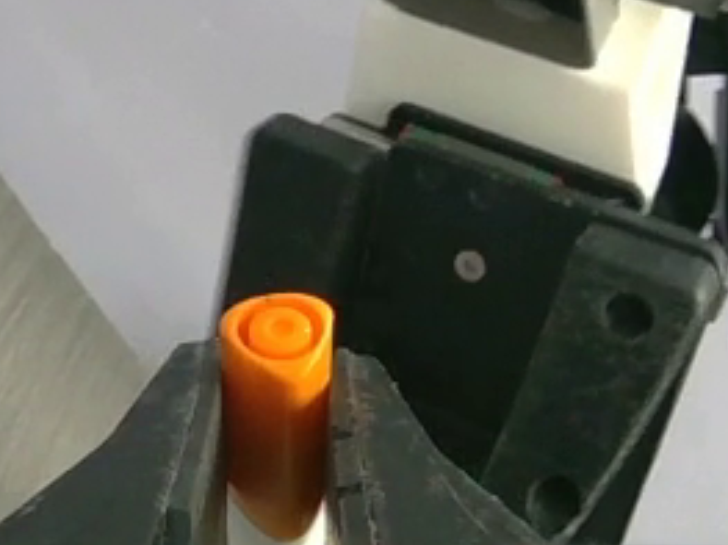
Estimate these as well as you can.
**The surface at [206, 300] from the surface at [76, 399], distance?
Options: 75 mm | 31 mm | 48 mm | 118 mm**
118 mm

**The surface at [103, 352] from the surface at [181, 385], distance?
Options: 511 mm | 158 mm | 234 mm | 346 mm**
511 mm

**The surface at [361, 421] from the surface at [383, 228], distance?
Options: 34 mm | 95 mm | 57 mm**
95 mm

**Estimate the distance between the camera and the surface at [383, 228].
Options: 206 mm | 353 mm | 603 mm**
206 mm

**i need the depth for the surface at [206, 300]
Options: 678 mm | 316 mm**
678 mm

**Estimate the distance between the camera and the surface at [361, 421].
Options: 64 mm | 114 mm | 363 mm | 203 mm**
114 mm

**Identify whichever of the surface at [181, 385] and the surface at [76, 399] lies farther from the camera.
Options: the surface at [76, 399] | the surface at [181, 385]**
the surface at [76, 399]

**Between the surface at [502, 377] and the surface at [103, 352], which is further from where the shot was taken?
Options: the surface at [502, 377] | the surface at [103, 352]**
the surface at [103, 352]

